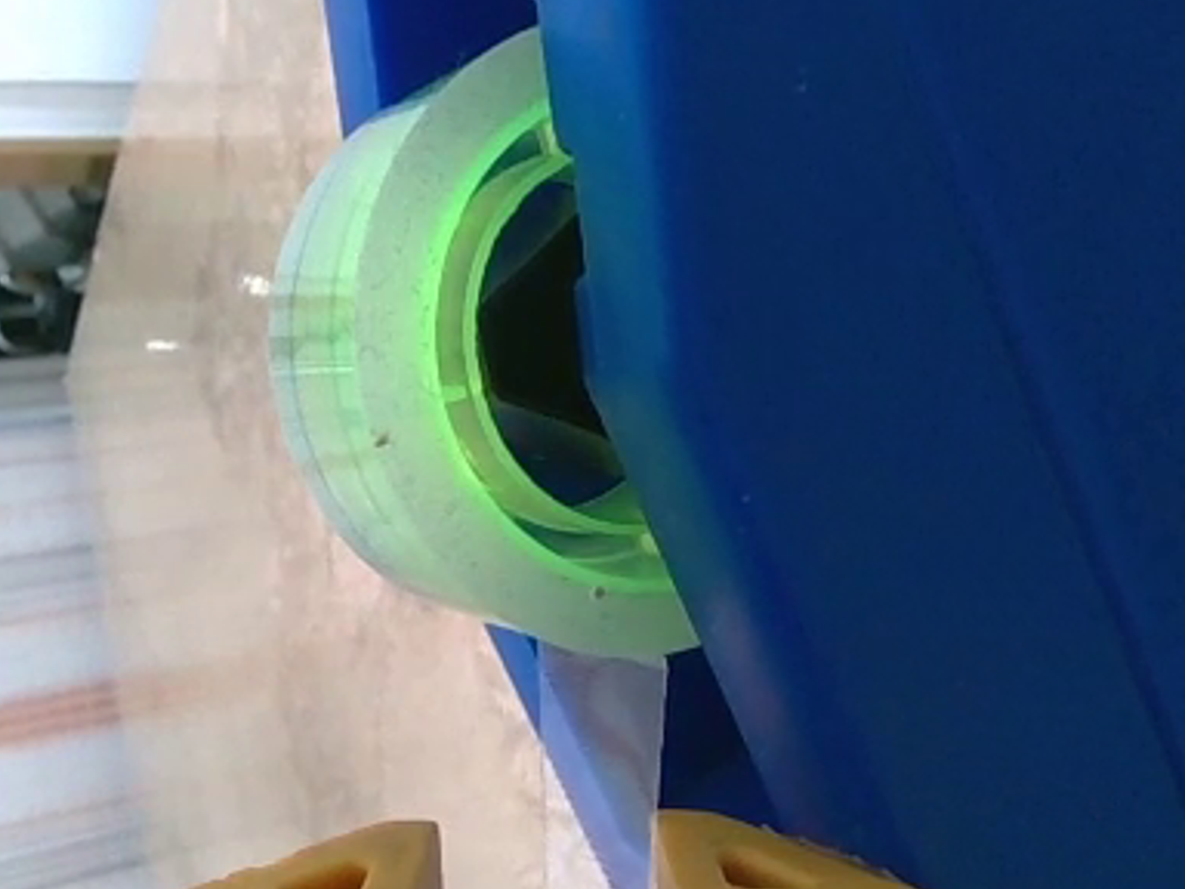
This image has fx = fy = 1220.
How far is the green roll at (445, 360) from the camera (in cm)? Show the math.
True size ≈ 3.6 cm
Edges: (381, 116), (516, 629)
Size in the image = √((516 - 381)² + (629 - 116)²) = 530 px
Distance from the camera = focal length × true size / size in the image = 1220 × 3.6 / 530 = 8.3 cm
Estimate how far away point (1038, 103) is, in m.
0.079
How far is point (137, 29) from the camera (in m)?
0.640
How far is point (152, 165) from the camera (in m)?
0.532
